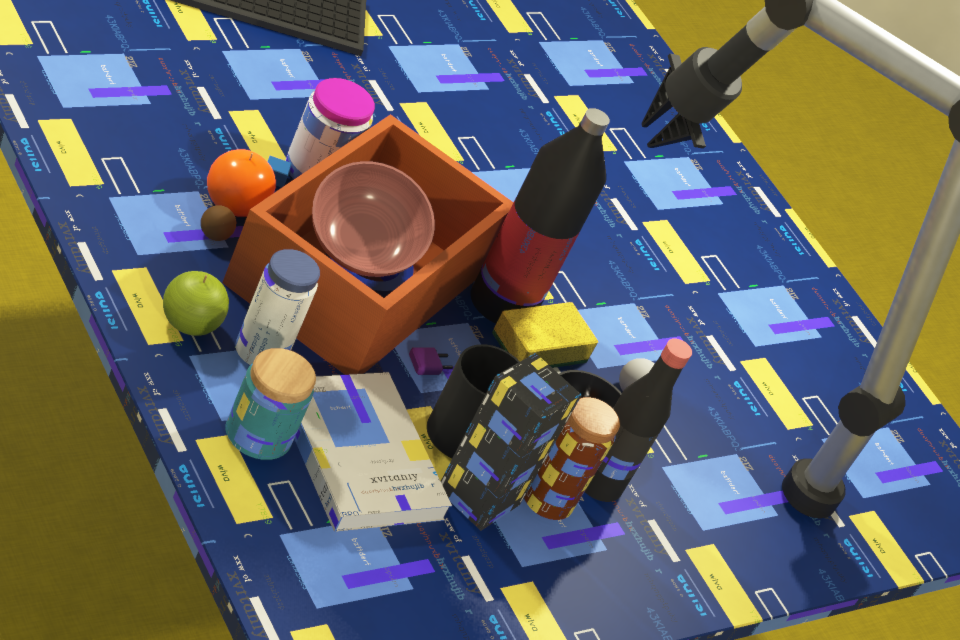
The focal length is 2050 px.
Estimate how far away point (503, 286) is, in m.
2.512
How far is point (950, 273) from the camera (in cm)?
429.0
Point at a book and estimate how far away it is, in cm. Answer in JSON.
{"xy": [367, 455], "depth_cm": 227.2}
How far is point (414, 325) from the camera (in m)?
2.467
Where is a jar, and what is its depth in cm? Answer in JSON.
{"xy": [329, 123], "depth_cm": 253.0}
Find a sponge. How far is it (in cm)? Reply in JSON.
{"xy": [546, 334], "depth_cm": 250.6}
